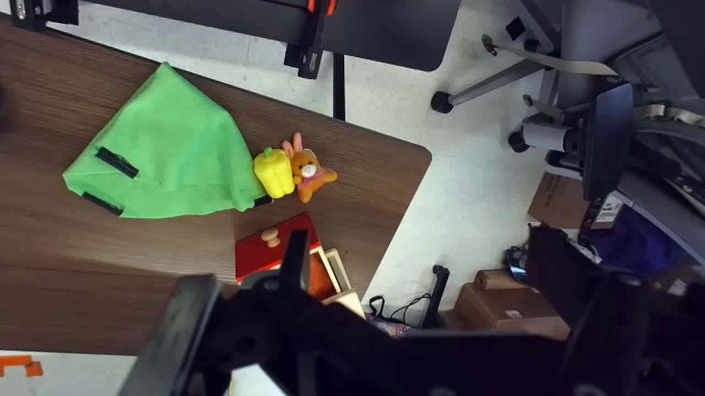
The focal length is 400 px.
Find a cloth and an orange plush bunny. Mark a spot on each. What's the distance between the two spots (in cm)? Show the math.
Cloth: pixel (172, 133), depth ≈ 47.0 cm
Orange plush bunny: pixel (312, 175), depth ≈ 51.3 cm
Offset across the image ≈ 16.4 cm
Depth offset = 51.3 - 47.0 = 4.3 cm
Distance = √(offset across the image² + depth offset²) = √(16.4² + 4.3²) = 17.0 cm
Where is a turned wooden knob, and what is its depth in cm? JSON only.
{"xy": [270, 232], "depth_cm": 52.7}
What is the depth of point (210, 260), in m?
0.58
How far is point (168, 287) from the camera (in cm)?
58.6
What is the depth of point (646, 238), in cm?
155.6
